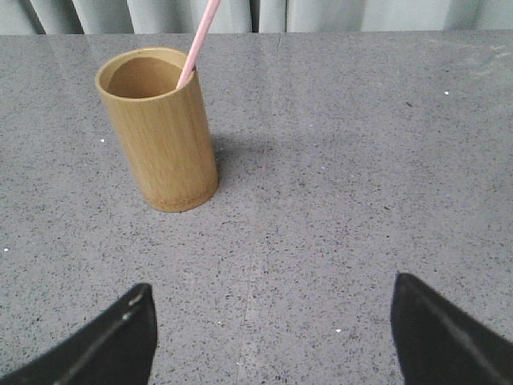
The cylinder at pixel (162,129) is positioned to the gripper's left.
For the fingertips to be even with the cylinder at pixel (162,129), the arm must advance 9.0in.
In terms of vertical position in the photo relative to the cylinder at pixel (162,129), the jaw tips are further down.
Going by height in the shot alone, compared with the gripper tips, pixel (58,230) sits higher.
